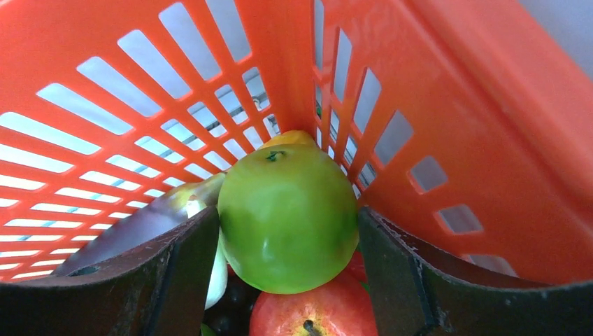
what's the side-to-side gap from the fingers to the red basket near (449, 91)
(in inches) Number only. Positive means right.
1.4

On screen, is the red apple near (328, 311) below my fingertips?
yes

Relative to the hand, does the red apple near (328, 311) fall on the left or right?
right

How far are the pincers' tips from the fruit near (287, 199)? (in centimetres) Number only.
2.2

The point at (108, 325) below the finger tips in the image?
yes

